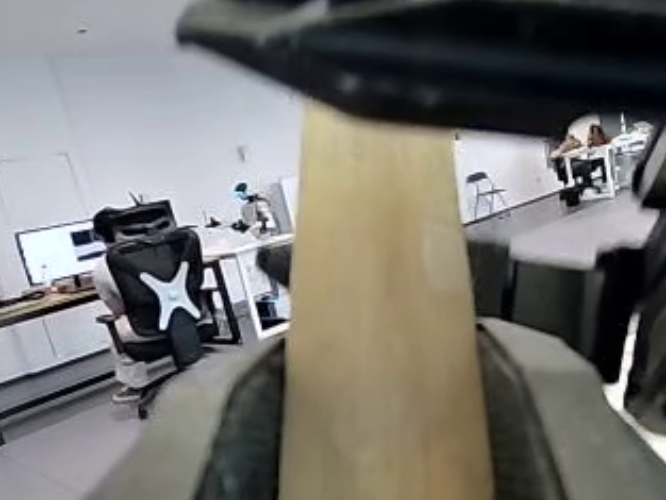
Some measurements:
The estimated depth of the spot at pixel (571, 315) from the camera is 0.160 meters.
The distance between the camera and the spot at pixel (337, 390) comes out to 0.085 meters.
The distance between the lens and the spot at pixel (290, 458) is 0.081 meters.
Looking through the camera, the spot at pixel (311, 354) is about 0.089 meters away.
